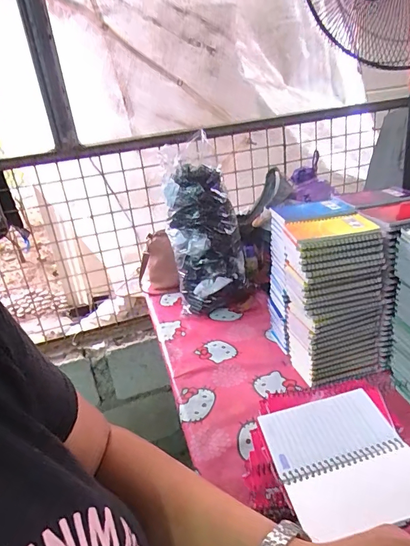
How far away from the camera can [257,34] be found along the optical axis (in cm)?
142.9

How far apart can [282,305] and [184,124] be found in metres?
0.71

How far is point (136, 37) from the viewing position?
1.28 m

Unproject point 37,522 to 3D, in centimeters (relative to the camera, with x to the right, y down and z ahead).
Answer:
(-8.9, 13.3, 20.9)

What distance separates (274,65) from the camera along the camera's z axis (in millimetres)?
1512

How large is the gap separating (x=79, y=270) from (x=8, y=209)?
250 millimetres

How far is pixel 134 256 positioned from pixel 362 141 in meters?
0.82

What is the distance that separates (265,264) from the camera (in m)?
1.12

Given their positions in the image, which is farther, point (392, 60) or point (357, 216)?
point (392, 60)

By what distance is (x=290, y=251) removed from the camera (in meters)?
0.65

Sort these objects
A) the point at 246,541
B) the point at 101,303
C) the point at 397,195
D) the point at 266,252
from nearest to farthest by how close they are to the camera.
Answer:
the point at 246,541
the point at 397,195
the point at 266,252
the point at 101,303

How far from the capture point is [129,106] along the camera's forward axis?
1.19m

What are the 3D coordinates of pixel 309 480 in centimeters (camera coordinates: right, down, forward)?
(10.4, 20.7, 38.7)

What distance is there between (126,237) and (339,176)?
784 mm

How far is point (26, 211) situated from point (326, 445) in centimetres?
92.6

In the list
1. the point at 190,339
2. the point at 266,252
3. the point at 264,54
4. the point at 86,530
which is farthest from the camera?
the point at 264,54

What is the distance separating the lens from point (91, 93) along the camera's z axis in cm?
118.6

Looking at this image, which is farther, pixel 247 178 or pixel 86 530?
pixel 247 178

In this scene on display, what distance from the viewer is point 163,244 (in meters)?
1.04

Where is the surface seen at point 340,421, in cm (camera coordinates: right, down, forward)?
(15.2, 16.7, 43.7)

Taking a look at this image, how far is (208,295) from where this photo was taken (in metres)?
0.92

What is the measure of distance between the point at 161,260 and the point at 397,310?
607 mm

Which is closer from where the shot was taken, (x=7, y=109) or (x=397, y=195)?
(x=397, y=195)
